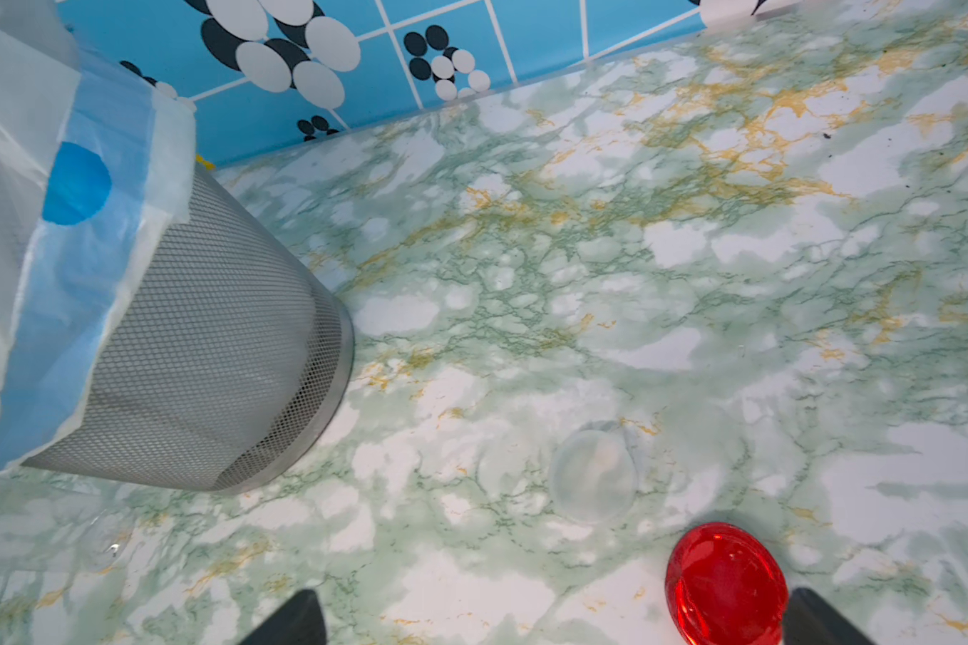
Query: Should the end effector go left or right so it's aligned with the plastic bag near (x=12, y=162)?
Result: I'm going with left.
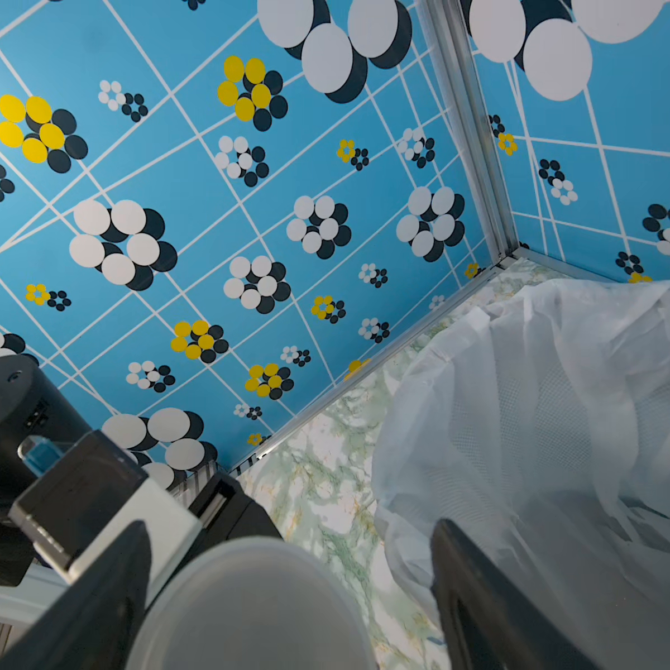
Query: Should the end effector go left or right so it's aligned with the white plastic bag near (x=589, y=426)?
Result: I'm going with right.
